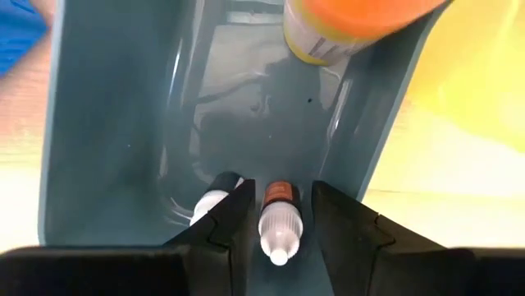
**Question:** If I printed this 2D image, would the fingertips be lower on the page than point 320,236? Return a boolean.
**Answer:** False

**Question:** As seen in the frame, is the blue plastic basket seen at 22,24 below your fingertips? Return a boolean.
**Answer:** False

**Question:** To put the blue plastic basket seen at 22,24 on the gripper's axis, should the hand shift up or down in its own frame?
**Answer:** up

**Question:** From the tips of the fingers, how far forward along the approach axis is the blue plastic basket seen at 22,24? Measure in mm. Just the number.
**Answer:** 33

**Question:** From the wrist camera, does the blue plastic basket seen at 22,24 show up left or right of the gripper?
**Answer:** left

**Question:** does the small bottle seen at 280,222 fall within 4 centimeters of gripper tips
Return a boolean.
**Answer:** True

